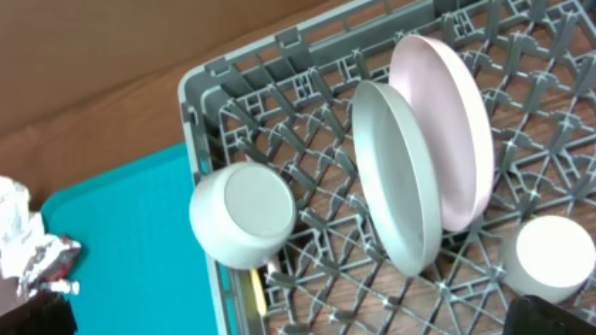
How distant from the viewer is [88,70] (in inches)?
27.05

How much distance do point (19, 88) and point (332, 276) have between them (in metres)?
0.556

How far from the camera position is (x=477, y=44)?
0.558 metres

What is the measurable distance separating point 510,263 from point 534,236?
0.121 feet

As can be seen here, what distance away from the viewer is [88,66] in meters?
0.680

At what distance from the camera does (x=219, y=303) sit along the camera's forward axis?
0.466 metres

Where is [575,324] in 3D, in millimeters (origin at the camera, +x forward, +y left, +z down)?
(78, -46, 26)

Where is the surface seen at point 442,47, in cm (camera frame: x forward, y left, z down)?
(36.8, -11.5, -9.6)

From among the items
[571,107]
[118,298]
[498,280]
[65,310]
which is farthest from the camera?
[118,298]

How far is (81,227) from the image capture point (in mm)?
670

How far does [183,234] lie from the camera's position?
614 millimetres

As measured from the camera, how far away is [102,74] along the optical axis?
0.704 meters

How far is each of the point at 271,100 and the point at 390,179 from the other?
22.9 cm

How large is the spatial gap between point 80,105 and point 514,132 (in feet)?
2.137

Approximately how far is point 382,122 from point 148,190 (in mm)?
363

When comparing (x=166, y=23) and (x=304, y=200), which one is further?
(x=166, y=23)

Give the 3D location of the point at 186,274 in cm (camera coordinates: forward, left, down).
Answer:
(59.4, 14.3, 13.7)

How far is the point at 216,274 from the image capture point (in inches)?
18.75

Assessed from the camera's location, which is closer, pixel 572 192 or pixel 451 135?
pixel 451 135

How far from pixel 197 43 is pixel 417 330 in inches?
19.30

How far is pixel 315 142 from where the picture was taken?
0.589m

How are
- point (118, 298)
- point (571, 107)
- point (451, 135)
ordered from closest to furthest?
point (451, 135) → point (571, 107) → point (118, 298)

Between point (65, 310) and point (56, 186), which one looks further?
point (56, 186)
